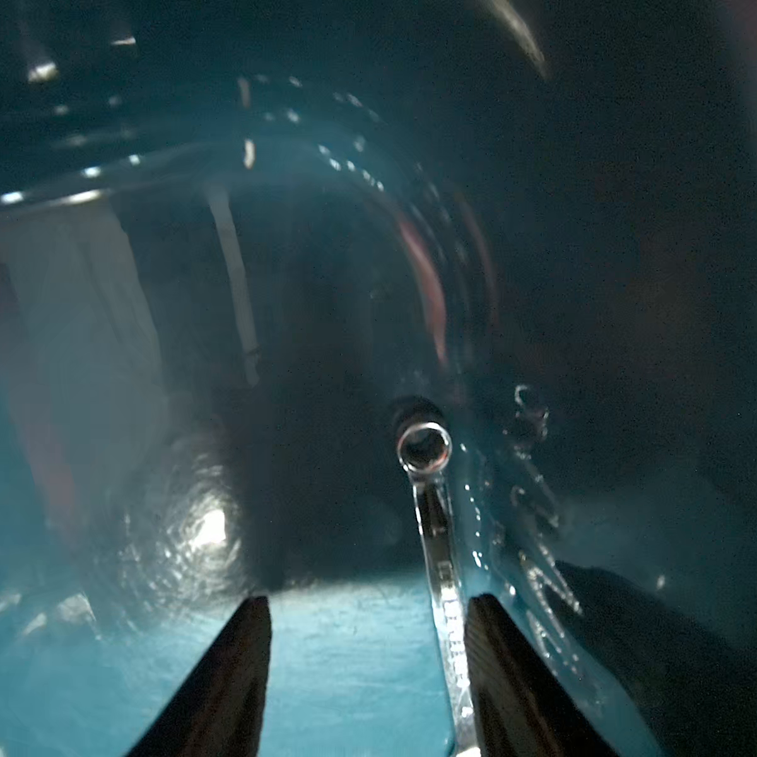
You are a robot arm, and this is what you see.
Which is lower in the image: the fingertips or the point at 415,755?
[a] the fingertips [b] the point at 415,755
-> b
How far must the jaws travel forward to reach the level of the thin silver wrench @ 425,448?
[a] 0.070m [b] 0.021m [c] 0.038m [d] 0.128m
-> b
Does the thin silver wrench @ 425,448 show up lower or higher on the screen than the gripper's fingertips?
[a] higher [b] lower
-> a
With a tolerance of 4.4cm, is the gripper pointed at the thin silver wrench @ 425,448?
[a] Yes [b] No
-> a
